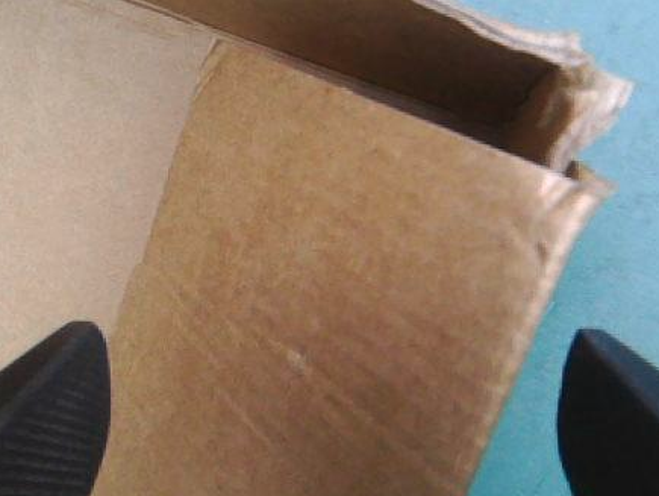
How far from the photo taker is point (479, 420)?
107mm

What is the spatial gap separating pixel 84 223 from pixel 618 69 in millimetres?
164

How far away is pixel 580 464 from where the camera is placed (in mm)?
117

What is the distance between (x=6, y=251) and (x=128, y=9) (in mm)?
86

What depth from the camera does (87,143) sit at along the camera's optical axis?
22.9 cm

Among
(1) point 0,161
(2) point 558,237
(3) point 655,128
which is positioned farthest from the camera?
(1) point 0,161

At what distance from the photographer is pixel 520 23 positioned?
20.4 centimetres

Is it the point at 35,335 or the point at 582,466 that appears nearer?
the point at 582,466

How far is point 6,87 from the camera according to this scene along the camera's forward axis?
0.23m

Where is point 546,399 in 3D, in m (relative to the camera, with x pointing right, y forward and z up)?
(0.062, 0.222, -0.043)

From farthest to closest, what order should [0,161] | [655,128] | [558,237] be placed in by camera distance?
[0,161] > [655,128] > [558,237]

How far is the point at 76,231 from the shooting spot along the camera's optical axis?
0.23 m

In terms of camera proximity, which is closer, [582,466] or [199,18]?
[582,466]

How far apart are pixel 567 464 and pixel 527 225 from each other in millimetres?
43

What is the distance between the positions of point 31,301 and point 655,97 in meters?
0.20

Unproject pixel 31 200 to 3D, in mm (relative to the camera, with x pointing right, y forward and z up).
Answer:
(-94, 235, 15)

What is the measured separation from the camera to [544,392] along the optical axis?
0.727ft

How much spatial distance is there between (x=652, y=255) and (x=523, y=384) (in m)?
0.05

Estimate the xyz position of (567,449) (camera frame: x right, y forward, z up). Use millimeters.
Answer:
(37, 122, -32)

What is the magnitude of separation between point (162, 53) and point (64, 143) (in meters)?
0.04

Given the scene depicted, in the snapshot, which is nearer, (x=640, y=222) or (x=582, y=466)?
(x=582, y=466)

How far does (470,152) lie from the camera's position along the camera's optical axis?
112mm

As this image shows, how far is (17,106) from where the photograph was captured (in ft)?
0.76
